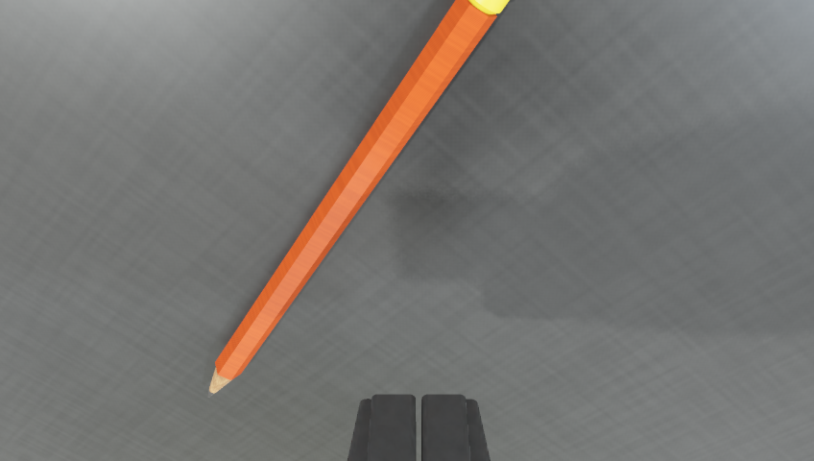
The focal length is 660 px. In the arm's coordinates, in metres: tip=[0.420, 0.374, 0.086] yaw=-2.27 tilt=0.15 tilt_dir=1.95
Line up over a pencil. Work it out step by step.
Pencil: pixel (360, 177)
Spot straight below the gripper: (431, 284)
Offset right in the picture: about -0.014 m
Offset up in the picture: about 0.032 m
Picture right, in the arm's axes = (cos(yaw), sin(yaw)) = (cos(-2.27), sin(-2.27)) = (-0.644, -0.765)
Picture up, in the arm's axes = (-sin(yaw), cos(yaw)) = (0.765, -0.644)
Move = offset right * picture right + offset up * picture up = -0.014 * (-0.644, -0.765) + 0.032 * (0.765, -0.644) = (0.033, -0.010) m
Goal = tip + move = (0.420, 0.374) + (0.033, -0.010) = (0.453, 0.364) m
Distance to move = sqrt(0.033^2 + (-0.010)^2) = 0.034 m
Lined up before the move (within 0.02 m)? 0.034 >= 0.02, so no
